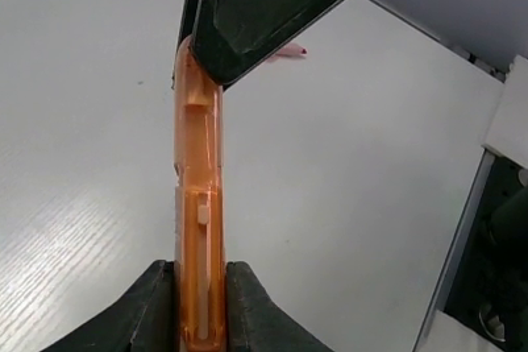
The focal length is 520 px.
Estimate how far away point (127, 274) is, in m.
0.322
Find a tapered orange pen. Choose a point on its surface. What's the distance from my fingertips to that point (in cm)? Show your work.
Where the fingertips would meet: at (200, 270), depth ≈ 14.9 cm
Tapered orange pen: at (198, 148), depth ≈ 12.7 cm
Forward = object depth - fingertip depth = 12.7 - 14.9 = -2.2 cm
Right of the fingertips ≈ 0.0 cm
Down from the fingertips ≈ -3.2 cm
Total distance = √(forward² + right² + down²) = √((-2.2)² + 0.0² + (-3.2)²) = 3.9 cm
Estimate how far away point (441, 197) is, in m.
0.441
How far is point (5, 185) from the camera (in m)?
0.332
